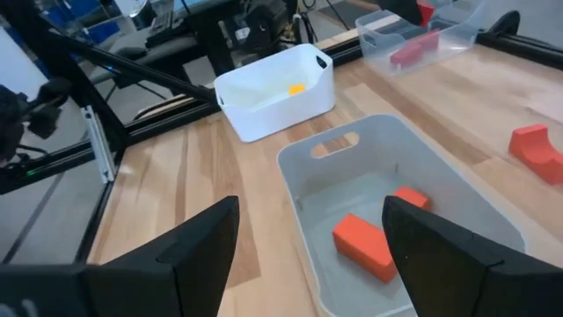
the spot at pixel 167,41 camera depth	93 centimetres
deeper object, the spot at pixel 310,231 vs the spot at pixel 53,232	the spot at pixel 53,232
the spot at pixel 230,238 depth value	9 centimetres
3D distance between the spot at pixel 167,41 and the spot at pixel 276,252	88 centimetres
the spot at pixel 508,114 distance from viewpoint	37 centimetres
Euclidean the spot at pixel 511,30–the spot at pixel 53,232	85 centimetres
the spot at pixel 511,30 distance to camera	50 centimetres
